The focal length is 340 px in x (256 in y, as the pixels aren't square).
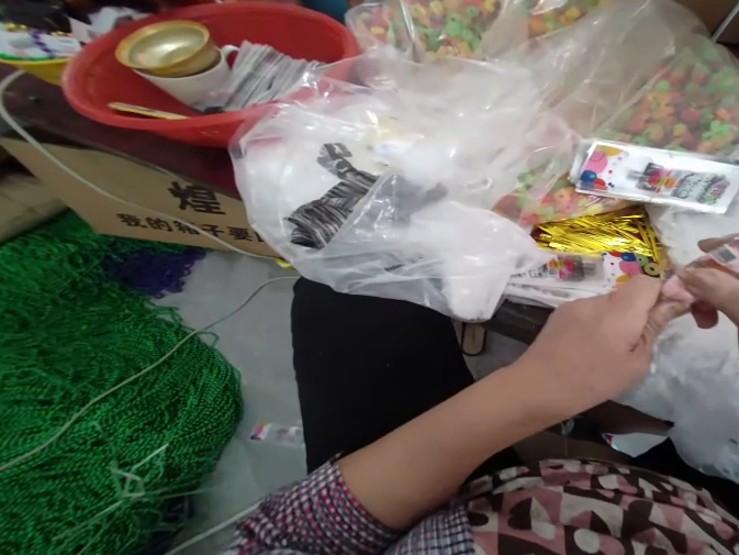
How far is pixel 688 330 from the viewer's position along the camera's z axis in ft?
0.678

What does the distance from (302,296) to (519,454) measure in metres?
0.330

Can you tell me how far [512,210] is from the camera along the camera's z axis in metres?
0.308

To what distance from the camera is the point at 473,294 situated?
278 millimetres

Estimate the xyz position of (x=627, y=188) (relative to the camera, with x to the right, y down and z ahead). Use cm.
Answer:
(23.9, -11.1, 26.2)

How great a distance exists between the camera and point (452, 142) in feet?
0.983

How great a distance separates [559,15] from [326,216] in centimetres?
46.7

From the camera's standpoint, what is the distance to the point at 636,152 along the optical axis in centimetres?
24.4

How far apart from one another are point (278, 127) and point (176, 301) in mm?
1086

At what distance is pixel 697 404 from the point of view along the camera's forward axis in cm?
22.2

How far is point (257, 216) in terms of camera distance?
13.47 inches

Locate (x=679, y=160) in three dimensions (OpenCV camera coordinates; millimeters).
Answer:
(274, -141, 231)

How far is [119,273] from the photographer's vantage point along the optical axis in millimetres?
1245

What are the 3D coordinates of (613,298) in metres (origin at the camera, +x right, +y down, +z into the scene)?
(0.140, 0.019, 0.172)

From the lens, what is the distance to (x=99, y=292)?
4.092 ft
